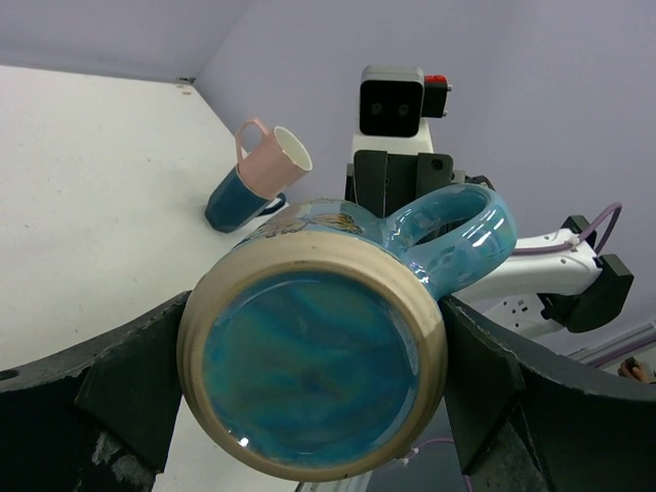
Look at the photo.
In the camera's view, which way would the blue handle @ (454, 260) need to slide to line up with the light blue cup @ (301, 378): left or right? left
If the camera photo were rotated 360 degrees, which side of the blue handle would the light blue cup appear on: left or right? left
